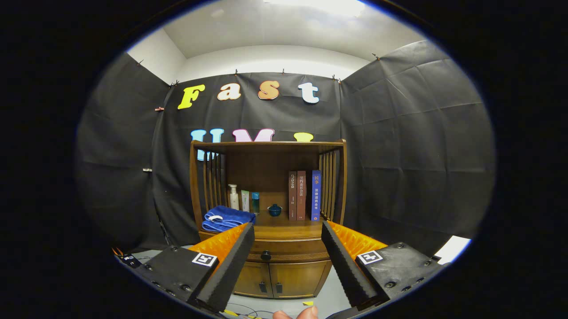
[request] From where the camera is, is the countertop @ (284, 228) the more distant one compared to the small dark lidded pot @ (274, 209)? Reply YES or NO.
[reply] NO
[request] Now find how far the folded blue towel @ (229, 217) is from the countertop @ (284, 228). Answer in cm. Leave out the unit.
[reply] 23
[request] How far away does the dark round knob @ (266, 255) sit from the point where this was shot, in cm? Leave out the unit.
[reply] 40
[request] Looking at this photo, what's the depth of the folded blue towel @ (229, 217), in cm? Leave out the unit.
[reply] 51
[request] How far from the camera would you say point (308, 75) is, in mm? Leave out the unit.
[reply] 1338
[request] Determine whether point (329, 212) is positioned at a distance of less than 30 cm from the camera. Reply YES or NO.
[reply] NO
